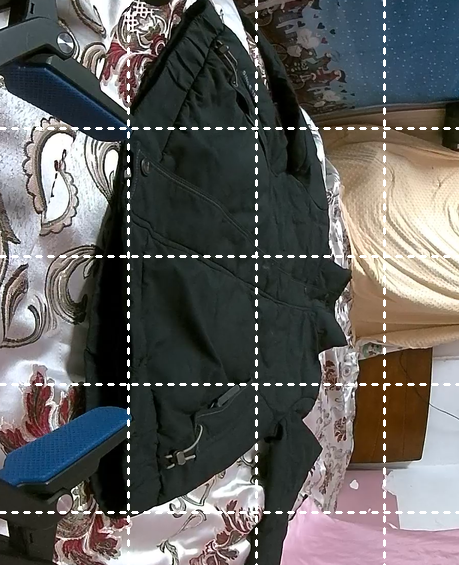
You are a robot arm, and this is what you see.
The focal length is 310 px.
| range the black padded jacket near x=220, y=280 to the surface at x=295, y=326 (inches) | 12.7 |
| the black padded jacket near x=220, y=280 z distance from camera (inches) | 12.4 |
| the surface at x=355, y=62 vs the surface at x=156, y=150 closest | surface at x=156, y=150 |
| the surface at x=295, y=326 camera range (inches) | 23.4 |
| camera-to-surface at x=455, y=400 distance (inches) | 58.8 |
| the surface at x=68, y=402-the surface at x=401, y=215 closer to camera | surface at x=68, y=402 |
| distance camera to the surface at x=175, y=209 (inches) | 10.0 |
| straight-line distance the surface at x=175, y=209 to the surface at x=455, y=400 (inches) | 82.1 |
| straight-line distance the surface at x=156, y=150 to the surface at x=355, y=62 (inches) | 46.0 |
